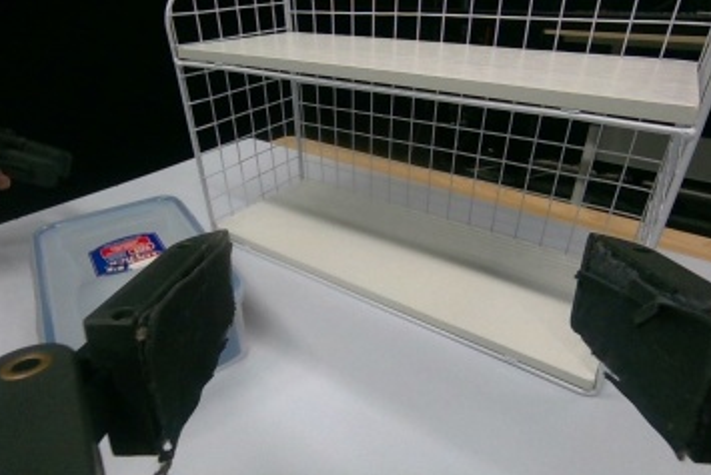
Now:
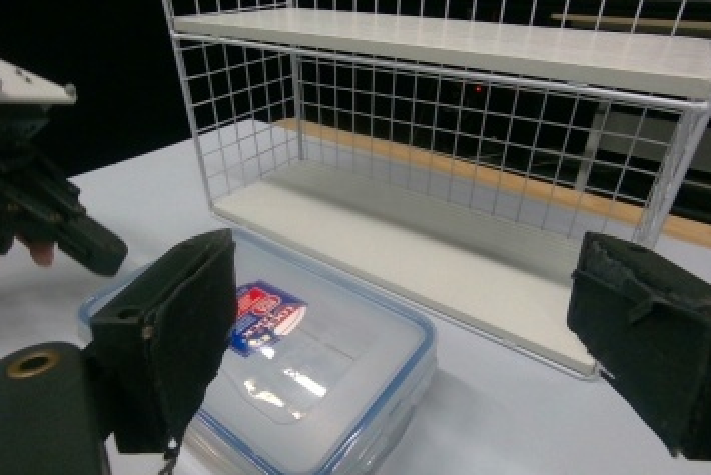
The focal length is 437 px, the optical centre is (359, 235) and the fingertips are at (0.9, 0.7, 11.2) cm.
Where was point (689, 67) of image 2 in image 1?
[677, 93]
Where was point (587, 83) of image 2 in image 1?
[579, 109]
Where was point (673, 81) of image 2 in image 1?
[661, 107]
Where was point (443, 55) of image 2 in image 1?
[439, 82]
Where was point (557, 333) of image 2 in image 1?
[558, 349]
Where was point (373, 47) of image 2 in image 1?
[371, 74]
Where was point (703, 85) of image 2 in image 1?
[690, 111]
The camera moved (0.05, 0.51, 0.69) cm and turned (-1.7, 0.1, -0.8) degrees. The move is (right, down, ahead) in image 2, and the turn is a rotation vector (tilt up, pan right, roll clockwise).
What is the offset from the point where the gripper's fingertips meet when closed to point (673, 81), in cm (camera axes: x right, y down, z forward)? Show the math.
In image 1: (661, 107)
Lens distortion: small
Without the rotation = (661, 107) rotated by (1.7, -0.1, 0.8) degrees = (664, 97)
Parallax in y = 97 - 81 = 16 px
Pixels from centre = 97 - 235 = -138 px
Depth = (focal length · move down - pixels from centre · move ahead) / parallax = (437 · 0.51 - (-138) · 0.69) / 16 = (222.87 - (-95.22)) / 16 = 318.09 / 16 = 19.9 cm
Right of the camera ≈ 14.5 cm
Down from the camera ≈ -7.1 cm
From the fingertips = (right, down, depth) - fingertips = (14.5, -7.1, 19.9) - (0.9, 0.7, 11.2) = (13.6, -7.8, 8.7) cm
Between the fingers? no
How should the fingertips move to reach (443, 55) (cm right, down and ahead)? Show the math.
In image 1: (439, 82)
Lens distortion: small
Without the rotation = (439, 82) rotated by (1.7, -0.1, 0.8) degrees = (441, 68)
Parallax in y = 68 - 55 = 13 px
Pixels from centre = 68 - 235 = -167 px
Depth = (focal length · move down - pixels from centre · move ahead) / parallax = (437 · 0.51 - (-167) · 0.69) / 13 = (222.87 - (-115.23)) / 13 = 338.1 / 13 = 26.0 cm
Right of the camera = (x - centre x) · depth / focal length = (443 - 359) · 26.0 / 437 = 5.0 cm
Down from the camera = (y - centre y) · depth / focal length = (55 - 235) · 26.0 / 437 = -10.7 cm
From the fingertips = (right, down, depth) - fingertips = (5.0, -10.7, 26.0) - (0.9, 0.7, 11.2) = (4.1, -11.4, 14.8) cm
Between the fingers? no
